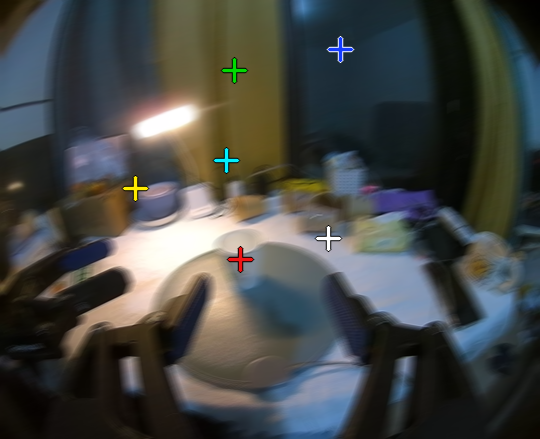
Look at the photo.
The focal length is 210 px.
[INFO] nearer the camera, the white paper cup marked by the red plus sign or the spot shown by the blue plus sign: the white paper cup marked by the red plus sign
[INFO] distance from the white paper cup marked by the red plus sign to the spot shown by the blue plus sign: 30.5 inches
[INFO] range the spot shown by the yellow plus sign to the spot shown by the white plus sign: 24.0 inches
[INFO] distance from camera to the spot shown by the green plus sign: 18.2 inches
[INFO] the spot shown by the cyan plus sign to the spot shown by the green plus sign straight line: 11.2 inches
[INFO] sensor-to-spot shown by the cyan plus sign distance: 24.7 inches
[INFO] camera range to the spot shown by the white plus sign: 18.1 inches
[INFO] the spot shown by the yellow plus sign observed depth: 22.8 inches
